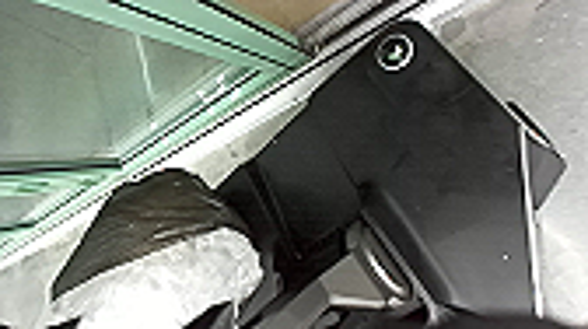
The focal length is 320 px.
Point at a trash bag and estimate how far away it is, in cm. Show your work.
Position in the image: (162, 260)
Edge pixels: (78, 250), (253, 250)
Apparent size = 253 - 78 = 175 px
Physical size ≈ 23.2 cm
Distance = focal length · physical size / apparent size = 320 · 23.2 / 175 = 42.4 cm
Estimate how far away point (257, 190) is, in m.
0.671
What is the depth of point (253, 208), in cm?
67.0
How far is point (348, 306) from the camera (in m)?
0.399
